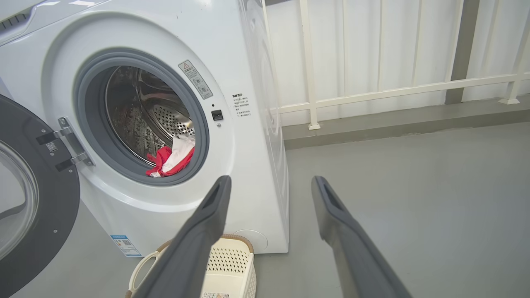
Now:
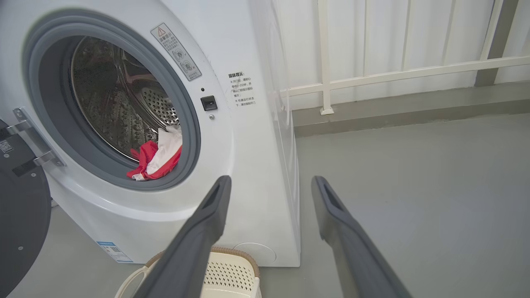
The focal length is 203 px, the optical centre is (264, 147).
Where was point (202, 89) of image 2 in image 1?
[212, 105]
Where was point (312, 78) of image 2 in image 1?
[301, 98]
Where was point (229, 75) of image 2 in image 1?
[233, 95]
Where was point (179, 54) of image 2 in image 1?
[198, 80]
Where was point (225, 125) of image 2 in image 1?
[228, 131]
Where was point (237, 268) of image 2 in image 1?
[239, 252]
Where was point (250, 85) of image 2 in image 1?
[247, 102]
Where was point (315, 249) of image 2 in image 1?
[301, 240]
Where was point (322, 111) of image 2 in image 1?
[310, 127]
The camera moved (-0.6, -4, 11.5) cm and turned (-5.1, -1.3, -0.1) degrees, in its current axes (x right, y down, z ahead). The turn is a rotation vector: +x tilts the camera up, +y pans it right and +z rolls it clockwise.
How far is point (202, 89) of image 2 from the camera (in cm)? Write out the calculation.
Same point in image 1: (212, 105)
Lens distortion: small
Without the rotation = (212, 105) rotated by (5.1, 1.3, 0.1) degrees = (216, 86)
Disparity in x = 216 − 202 = 14 px
Pixels from centre = 216 − 264 = -48 px
Depth = (focal length × move right − pixels from centre × move ahead) ÷ disparity = (203 × (-0.6) − (-48) × 11.5) ÷ 14 = (-121.8 − (-552)) ÷ 14 = 430.2 ÷ 14 = 30.7 cm
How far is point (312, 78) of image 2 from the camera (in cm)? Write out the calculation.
Same point in image 1: (301, 98)
Lens distortion: small
Without the rotation = (301, 98) rotated by (5.1, 1.3, 0.1) degrees = (307, 78)
Disparity in x = 307 − 312 = -5 px, too small to triangulate
Estimated depth ≈ 104.3 cm
